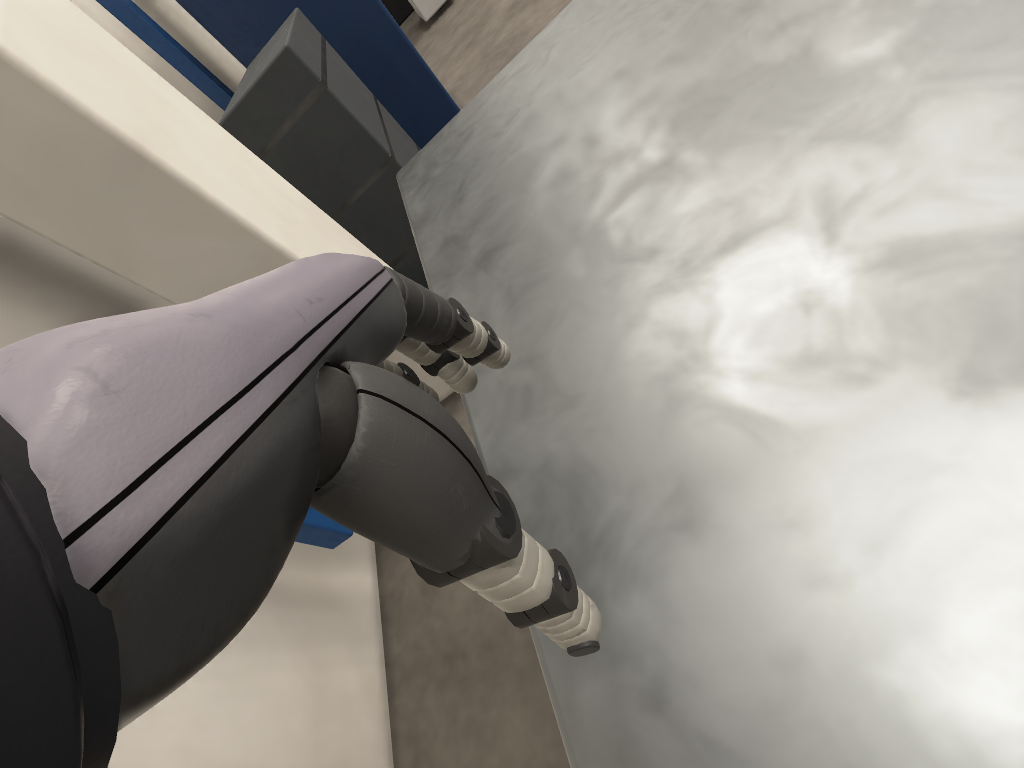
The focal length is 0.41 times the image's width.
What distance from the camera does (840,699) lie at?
16.4 centimetres

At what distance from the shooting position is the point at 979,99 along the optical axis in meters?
0.232

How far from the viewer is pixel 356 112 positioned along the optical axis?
1.572 metres

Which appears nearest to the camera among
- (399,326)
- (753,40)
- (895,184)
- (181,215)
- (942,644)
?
(399,326)

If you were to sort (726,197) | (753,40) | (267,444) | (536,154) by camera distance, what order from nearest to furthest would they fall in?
(267,444)
(726,197)
(753,40)
(536,154)

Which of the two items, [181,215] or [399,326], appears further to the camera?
[181,215]

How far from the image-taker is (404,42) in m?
2.233

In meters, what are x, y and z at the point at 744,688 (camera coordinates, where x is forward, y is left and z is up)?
(0.181, -0.096, -0.125)

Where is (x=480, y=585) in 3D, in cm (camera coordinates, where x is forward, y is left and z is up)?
(10.7, 0.8, -4.9)

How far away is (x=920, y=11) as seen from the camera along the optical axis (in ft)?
0.909

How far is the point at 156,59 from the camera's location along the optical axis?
7.976 feet

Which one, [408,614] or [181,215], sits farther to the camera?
[408,614]

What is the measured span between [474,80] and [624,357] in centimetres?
357.2

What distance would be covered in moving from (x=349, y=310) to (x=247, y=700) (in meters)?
1.294

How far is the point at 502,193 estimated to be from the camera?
0.472m

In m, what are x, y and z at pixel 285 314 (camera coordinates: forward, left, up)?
(0.074, 0.038, 0.012)

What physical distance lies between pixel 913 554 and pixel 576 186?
352mm

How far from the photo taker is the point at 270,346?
6.5 centimetres

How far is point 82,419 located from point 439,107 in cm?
291.7

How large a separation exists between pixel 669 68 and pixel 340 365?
46.2 centimetres

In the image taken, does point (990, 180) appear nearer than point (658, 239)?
Yes

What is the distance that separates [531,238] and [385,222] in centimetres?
157.4

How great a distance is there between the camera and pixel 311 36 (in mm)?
1759
